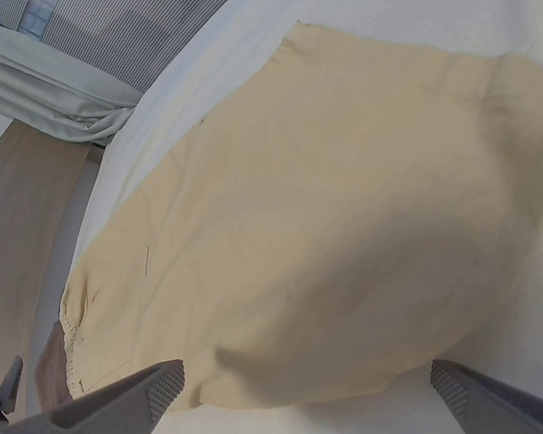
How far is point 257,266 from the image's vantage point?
5.18 inches

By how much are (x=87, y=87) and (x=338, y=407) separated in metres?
1.299

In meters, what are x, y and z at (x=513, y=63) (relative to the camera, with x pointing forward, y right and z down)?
(0.082, 0.107, -0.073)

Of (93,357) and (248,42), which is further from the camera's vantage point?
(248,42)

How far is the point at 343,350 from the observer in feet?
0.306

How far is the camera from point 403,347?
0.082 meters

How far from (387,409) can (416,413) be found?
11 millimetres

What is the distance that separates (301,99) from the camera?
0.600ft

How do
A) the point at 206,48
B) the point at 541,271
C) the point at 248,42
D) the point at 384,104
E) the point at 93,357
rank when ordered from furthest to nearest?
the point at 206,48
the point at 248,42
the point at 93,357
the point at 384,104
the point at 541,271

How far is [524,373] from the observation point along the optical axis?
0.170 ft

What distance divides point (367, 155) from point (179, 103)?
16.82 inches

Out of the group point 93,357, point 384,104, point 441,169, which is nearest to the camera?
point 441,169

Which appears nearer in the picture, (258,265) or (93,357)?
(258,265)

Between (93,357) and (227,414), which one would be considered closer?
(227,414)

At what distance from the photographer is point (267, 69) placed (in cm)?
23.4

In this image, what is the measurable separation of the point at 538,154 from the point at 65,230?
121.0 cm

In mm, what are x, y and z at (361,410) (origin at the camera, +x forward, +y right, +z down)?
(85, 34, 76)

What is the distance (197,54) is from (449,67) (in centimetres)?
62.6

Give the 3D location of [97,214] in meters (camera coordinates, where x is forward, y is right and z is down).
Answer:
(0.649, -0.458, -0.009)

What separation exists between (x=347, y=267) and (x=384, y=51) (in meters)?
0.138

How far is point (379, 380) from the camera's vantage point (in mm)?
84

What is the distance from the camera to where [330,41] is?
18.8 centimetres

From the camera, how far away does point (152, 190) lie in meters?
0.269
